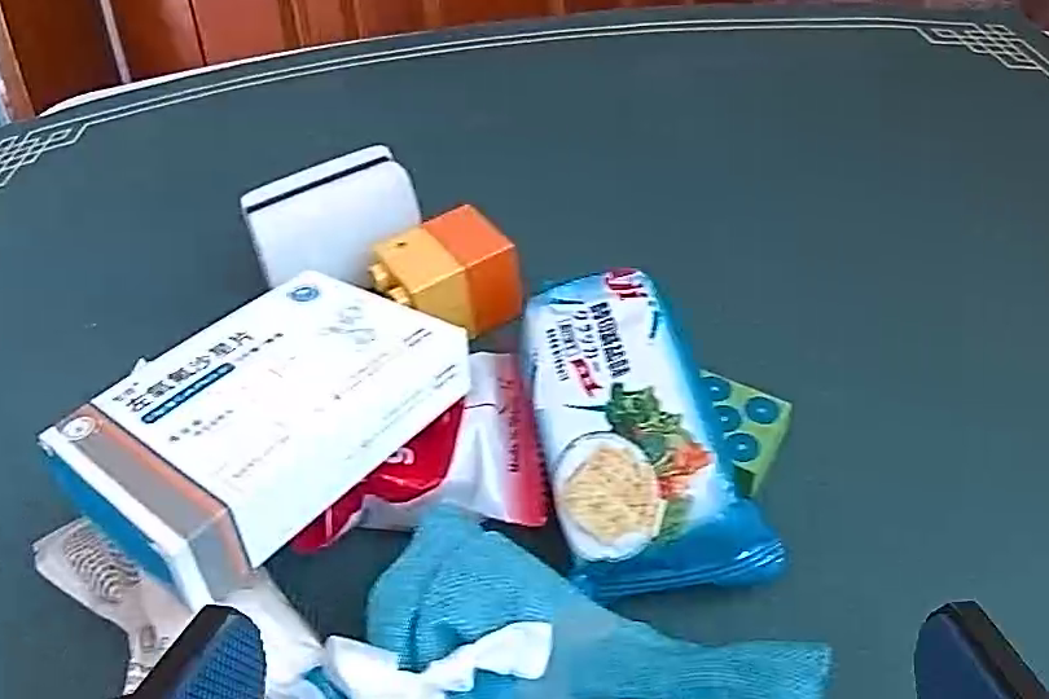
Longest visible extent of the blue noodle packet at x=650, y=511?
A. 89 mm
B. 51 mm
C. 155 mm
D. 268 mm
A. 89 mm
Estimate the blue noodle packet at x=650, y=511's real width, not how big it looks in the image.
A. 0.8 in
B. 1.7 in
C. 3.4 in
B. 1.7 in
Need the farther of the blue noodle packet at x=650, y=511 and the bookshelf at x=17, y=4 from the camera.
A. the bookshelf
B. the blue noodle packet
A. the bookshelf
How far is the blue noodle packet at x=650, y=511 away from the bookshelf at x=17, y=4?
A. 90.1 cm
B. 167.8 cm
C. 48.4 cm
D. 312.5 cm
A. 90.1 cm
